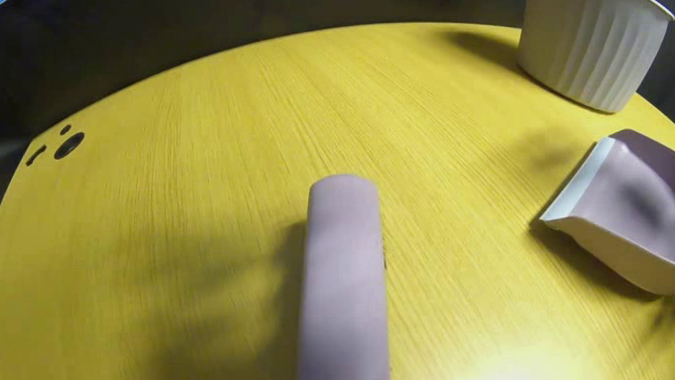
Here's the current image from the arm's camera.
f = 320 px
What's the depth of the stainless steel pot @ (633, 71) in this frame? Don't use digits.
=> Can't see any stainless steel pot.
Point to the table.
=> (180, 216)
